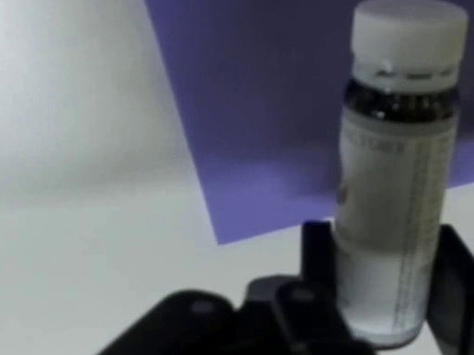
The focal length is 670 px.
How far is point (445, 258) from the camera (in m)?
0.153
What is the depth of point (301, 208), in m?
0.215
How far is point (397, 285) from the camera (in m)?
0.155
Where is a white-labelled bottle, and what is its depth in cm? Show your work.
Pixel: (400, 160)
Edge pixels: (340, 166), (448, 178)
Span in the image = √((448 − 340)² + (178 − 166)²) = 109 px
Actual span ≈ 2.4 cm
Depth = focal length × actual span ÷ span in the image = 670 × 2.4 ÷ 109 = 14.8 cm
